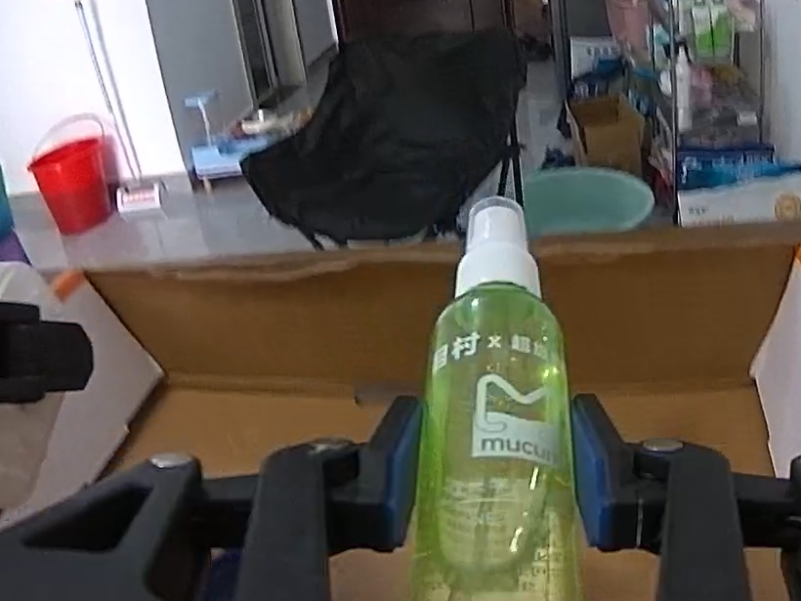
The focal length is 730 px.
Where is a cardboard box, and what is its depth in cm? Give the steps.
Location: (610, 129)
Edges: (574, 136), (643, 136)
Size in pixels = 643 − 574 = 69 px
Real size ≈ 19.7 cm
Depth = focal length × real size ÷ size in pixels = 730 × 19.7 ÷ 69 = 208.4 cm
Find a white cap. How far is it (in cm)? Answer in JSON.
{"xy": [495, 226], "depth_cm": 18.2}
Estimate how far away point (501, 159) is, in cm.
138.4
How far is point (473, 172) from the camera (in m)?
1.385
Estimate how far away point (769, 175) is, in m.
1.567
